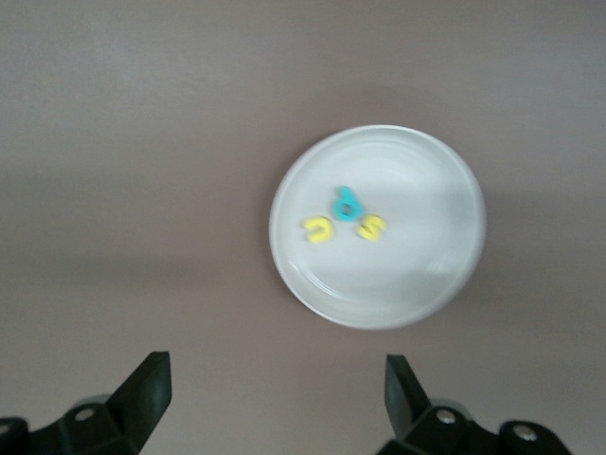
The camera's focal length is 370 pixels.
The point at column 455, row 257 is 1.5 cm above the table.
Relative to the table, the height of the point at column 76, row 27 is 0.0 cm.
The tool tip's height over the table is 21.4 cm.
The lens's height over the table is 35.6 cm.
